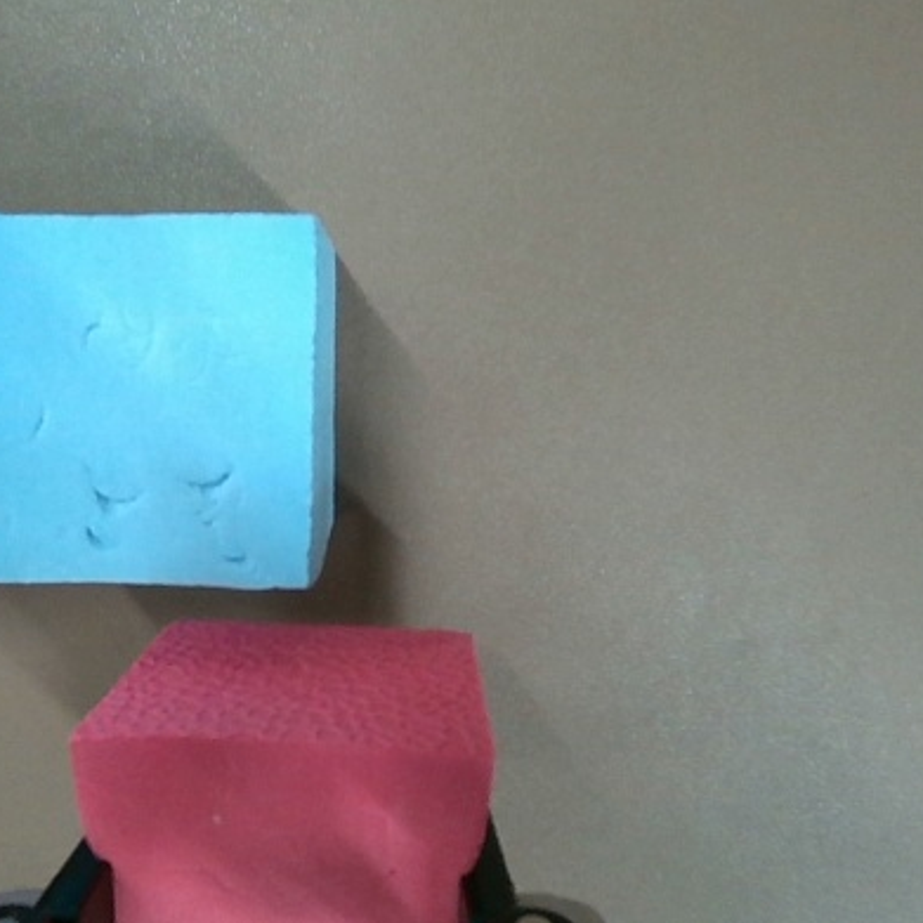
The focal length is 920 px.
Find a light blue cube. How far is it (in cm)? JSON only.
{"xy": [142, 359], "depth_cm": 14.6}
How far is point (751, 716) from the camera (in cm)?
21.8
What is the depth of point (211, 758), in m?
0.12
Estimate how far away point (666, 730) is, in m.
0.22
